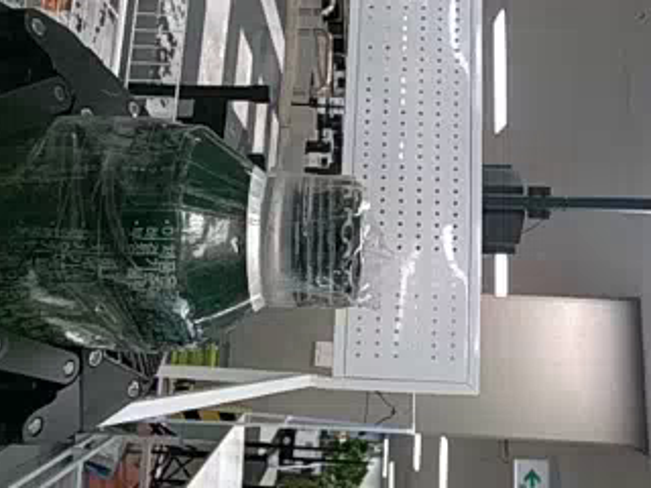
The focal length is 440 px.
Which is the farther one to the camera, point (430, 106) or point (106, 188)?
point (430, 106)

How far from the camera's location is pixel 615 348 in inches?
85.64

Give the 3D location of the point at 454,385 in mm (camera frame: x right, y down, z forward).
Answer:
(159, 175, 542)

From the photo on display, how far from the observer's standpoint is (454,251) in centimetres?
56.8

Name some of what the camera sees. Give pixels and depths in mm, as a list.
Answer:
- dark green bottle (116, 218): 98 mm

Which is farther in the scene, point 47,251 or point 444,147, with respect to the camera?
point 444,147

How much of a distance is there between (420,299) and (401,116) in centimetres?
24.8

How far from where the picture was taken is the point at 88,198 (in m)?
0.101

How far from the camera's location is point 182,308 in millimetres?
102

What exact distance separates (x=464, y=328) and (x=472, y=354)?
0.110 ft

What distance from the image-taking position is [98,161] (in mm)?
103

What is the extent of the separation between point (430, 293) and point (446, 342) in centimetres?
6.4

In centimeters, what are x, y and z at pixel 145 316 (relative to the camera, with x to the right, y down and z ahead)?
(-4.2, 1.7, 10.4)

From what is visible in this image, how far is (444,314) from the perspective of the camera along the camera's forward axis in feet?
1.829

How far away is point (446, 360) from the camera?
55.0 cm

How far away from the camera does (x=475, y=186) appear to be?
0.580 metres
